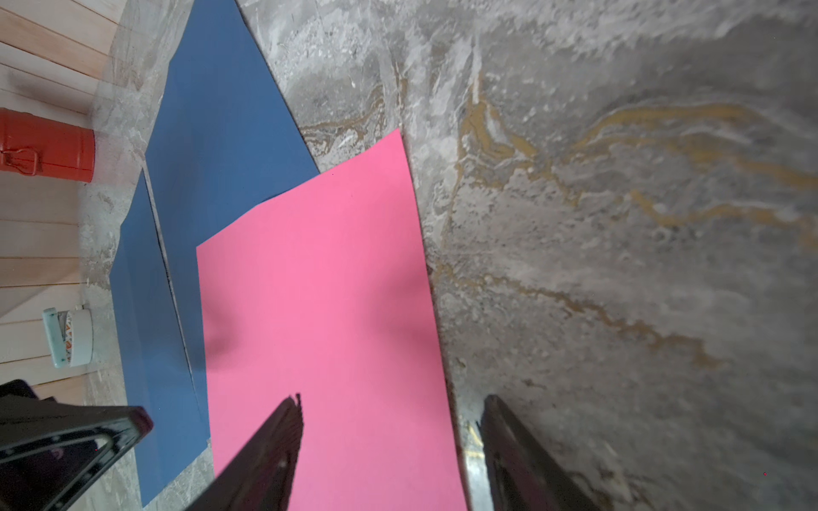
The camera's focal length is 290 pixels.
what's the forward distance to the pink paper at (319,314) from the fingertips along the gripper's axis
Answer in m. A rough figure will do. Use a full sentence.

Only counting the approach direction, the pink paper at (319,314) is forward of the fingertip plane by 0.06 meters.

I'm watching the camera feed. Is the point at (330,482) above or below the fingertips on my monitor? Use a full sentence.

In the image, the point at (330,482) is below the fingertips.

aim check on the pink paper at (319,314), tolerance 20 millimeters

Nope

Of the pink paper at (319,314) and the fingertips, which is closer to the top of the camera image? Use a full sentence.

The pink paper at (319,314) is nearer the top of the camera image than the fingertips.

